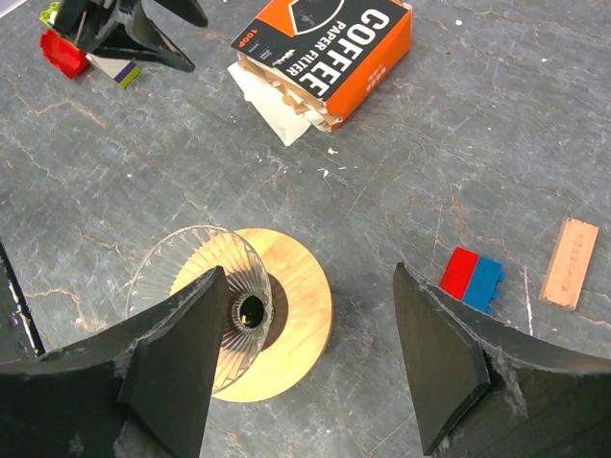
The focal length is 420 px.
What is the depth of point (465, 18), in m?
0.450
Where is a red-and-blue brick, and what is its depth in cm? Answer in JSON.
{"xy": [473, 276], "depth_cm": 33.0}
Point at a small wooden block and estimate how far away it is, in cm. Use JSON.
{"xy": [566, 273], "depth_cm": 33.4}
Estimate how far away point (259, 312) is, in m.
0.295
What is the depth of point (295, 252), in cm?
29.5
